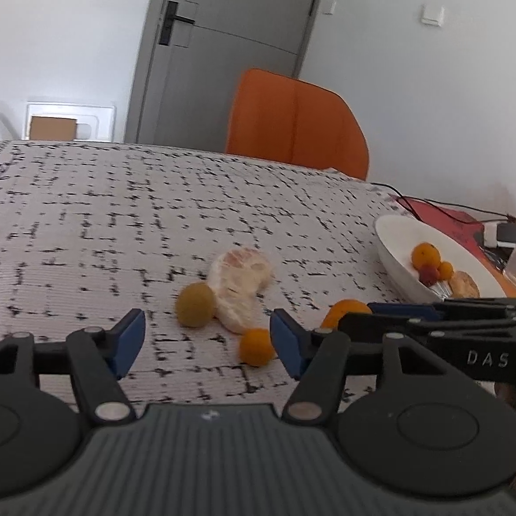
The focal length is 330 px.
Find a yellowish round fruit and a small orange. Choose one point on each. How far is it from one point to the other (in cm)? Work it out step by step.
Yellowish round fruit: at (196, 298), depth ~ 20.2 cm
Small orange: at (257, 351), depth ~ 18.4 cm
Gap in the image plane ~ 4.7 cm
Depth gap = 20.2 - 18.4 = 1.8 cm
Distance = sqrt(gap in the image plane**2 + depth gap**2) = sqrt(4.7**2 + 1.8**2) = 5.0 cm
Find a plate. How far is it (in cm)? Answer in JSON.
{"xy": [399, 234], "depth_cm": 36.6}
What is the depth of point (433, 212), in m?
0.625
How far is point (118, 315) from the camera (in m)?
0.202
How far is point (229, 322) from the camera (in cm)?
20.8
